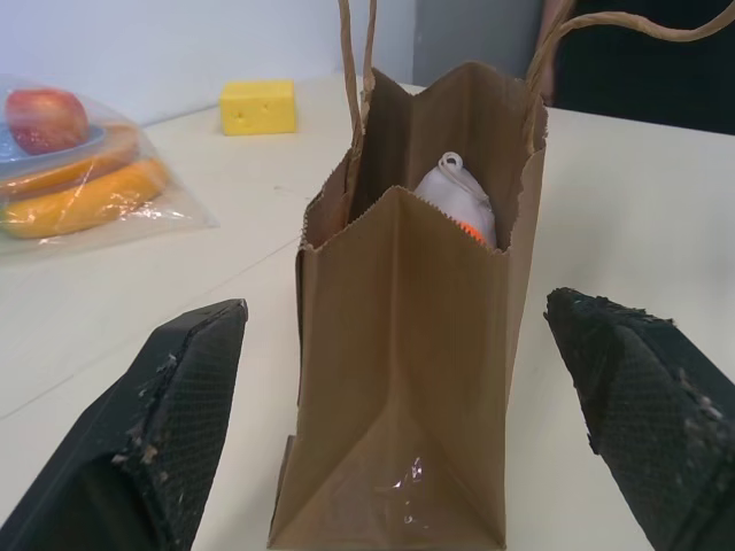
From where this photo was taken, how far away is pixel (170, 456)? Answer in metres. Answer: 0.064 m
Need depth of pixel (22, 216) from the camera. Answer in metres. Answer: 0.378 m
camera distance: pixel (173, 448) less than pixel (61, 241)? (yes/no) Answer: Yes
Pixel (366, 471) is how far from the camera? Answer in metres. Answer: 0.188 m
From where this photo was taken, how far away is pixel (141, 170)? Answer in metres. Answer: 0.433 m
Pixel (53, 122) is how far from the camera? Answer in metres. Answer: 0.449 m
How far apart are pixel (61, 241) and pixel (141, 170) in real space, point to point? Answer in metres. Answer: 0.097 m
